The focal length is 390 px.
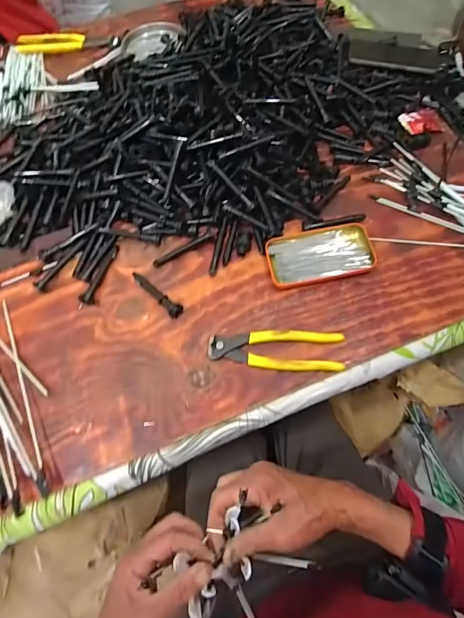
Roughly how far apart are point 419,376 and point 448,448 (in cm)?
33.1

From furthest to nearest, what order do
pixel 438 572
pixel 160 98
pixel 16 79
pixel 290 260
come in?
pixel 16 79 → pixel 160 98 → pixel 290 260 → pixel 438 572

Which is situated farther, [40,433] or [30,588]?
[30,588]

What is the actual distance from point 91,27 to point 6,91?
25.8 centimetres

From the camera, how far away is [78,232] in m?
0.592

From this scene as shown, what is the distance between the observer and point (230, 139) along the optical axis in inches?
22.02

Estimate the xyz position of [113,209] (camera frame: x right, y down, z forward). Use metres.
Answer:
(-0.175, -0.155, 0.580)

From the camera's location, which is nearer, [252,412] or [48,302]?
[252,412]

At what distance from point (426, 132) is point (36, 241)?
2.081 feet

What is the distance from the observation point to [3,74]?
74.7 centimetres

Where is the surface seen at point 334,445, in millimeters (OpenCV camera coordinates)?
(174, 218, 676)

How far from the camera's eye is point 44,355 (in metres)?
0.537

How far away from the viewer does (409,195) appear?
0.547 meters

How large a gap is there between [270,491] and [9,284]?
448 millimetres

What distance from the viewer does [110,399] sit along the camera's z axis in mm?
507

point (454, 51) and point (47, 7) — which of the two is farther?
point (47, 7)

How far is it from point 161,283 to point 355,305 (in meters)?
0.268

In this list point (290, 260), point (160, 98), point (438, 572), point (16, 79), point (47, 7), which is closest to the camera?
point (438, 572)

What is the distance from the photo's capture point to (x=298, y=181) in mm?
569

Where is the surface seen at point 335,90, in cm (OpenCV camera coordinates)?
(18.7, -39.8, 63.3)

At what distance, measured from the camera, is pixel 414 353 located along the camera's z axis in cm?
49.8

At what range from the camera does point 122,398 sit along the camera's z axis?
505 millimetres

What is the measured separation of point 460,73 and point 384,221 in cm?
35.5
